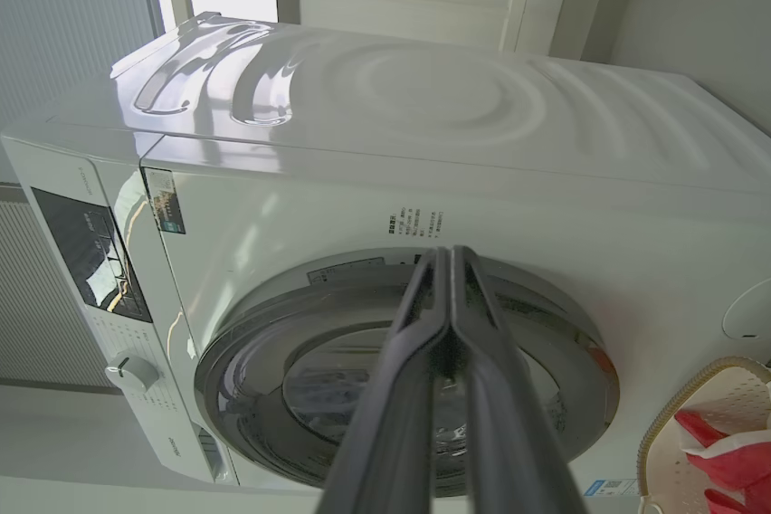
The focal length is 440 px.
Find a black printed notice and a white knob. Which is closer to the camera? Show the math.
Black printed notice: at (160, 182), depth ≈ 38.9 cm
White knob: at (132, 372), depth ≈ 54.1 cm
Comparison: 38.9 < 54.1
Closer to the camera: black printed notice
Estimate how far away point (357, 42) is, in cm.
69.4
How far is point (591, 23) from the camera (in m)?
1.097
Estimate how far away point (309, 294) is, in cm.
42.3
